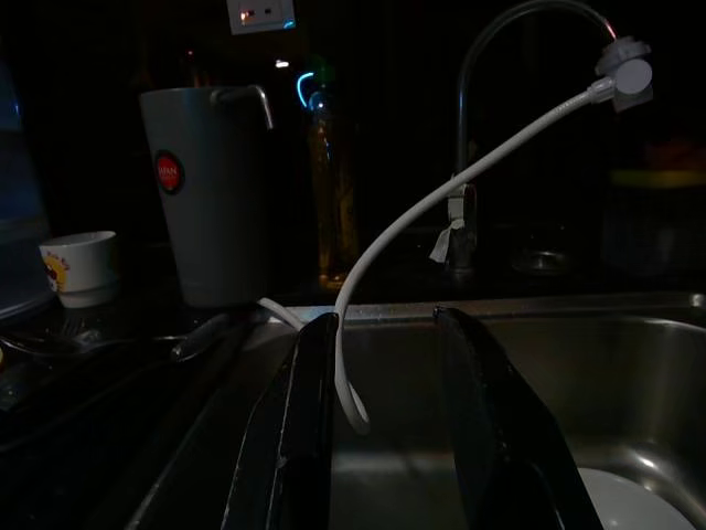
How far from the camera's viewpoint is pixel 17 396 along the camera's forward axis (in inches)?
12.87

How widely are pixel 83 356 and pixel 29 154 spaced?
338 millimetres

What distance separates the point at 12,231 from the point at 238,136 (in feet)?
0.939

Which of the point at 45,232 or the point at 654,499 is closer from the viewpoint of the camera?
the point at 654,499

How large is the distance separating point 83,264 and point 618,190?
64.8cm

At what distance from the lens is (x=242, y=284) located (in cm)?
51.6

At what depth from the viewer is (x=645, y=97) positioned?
0.403 meters

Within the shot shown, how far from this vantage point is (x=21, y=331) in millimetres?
493

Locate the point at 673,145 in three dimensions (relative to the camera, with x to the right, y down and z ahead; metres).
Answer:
(0.351, -0.122, 0.497)

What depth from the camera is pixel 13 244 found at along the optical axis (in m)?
0.519

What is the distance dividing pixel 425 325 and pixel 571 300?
17.0 cm

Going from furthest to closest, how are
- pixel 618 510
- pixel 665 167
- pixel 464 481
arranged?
pixel 665 167 → pixel 618 510 → pixel 464 481

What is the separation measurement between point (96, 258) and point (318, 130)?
30.9cm

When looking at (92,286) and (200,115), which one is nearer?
(200,115)

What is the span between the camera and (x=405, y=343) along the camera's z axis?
51.9 centimetres

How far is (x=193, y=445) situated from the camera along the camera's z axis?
34.6 centimetres

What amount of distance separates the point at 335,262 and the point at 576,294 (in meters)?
0.284

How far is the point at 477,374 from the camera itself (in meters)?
0.078

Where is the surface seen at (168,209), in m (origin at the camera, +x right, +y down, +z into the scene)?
(-0.207, -0.052, 0.498)

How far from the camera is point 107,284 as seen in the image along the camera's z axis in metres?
0.555

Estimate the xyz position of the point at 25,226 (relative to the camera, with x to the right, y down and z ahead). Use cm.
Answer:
(-38.7, -3.4, 52.6)

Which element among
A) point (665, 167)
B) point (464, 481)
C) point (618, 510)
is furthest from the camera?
point (665, 167)

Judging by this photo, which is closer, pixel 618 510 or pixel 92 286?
pixel 618 510
